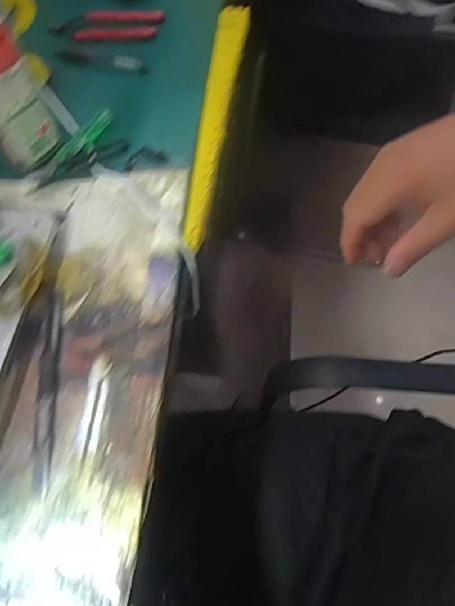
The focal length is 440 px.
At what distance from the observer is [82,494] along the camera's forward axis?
27.1 cm

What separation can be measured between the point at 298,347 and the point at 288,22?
68.0cm

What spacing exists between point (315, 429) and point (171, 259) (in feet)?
0.87

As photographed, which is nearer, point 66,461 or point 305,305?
point 66,461

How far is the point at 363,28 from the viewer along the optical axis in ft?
2.32

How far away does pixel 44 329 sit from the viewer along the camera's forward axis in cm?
33.1

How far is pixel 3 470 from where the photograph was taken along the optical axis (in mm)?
279

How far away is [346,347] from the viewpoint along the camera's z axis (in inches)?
42.13

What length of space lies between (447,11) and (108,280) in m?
0.69

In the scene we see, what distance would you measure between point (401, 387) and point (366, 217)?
0.643 ft

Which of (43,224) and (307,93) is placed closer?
(43,224)

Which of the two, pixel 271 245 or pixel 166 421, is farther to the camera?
pixel 271 245

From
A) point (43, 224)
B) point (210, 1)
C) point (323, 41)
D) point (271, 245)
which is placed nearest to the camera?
point (43, 224)

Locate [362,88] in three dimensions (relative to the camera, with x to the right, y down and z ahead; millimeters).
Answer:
(245, -389, 802)

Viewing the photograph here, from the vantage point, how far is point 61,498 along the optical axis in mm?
270

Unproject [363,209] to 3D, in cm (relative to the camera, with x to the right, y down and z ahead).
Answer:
(9.6, -6.6, 31.3)

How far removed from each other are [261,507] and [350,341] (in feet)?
2.24

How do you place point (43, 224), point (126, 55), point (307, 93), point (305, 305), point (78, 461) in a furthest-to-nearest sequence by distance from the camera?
point (305, 305), point (307, 93), point (126, 55), point (43, 224), point (78, 461)

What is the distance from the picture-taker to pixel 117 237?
358mm

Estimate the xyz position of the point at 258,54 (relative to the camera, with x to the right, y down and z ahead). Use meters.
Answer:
(0.057, -0.448, 0.797)

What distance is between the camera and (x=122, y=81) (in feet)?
1.56

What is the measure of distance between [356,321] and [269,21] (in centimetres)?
64.7

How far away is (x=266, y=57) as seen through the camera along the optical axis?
2.625ft
